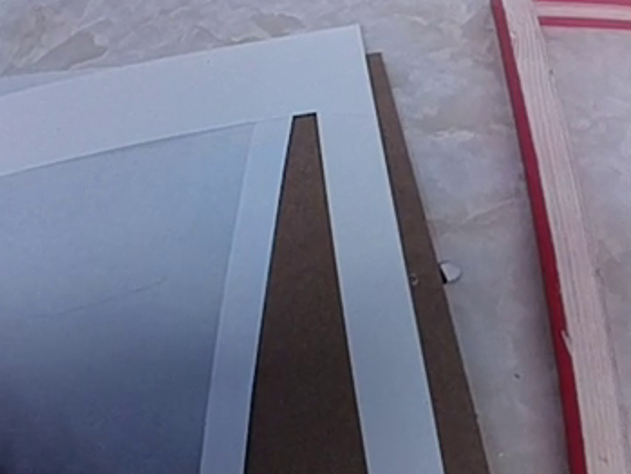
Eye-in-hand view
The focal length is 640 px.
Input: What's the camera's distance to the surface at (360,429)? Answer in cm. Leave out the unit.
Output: 21.0
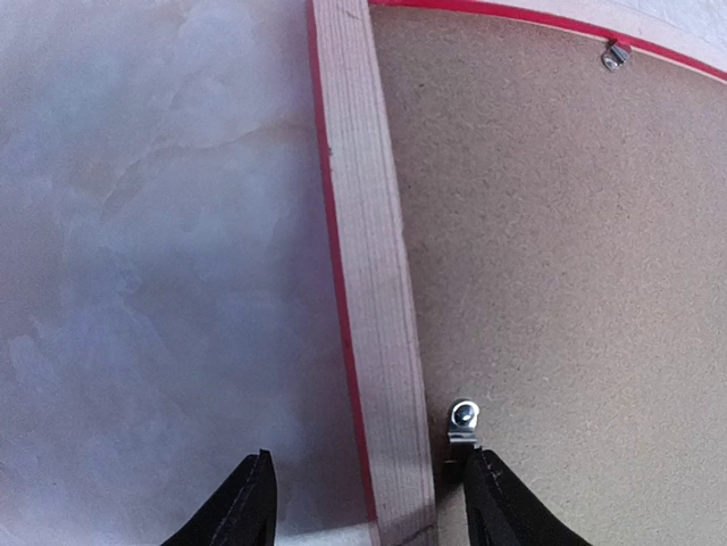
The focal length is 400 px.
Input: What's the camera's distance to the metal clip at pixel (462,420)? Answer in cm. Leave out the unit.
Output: 10.5
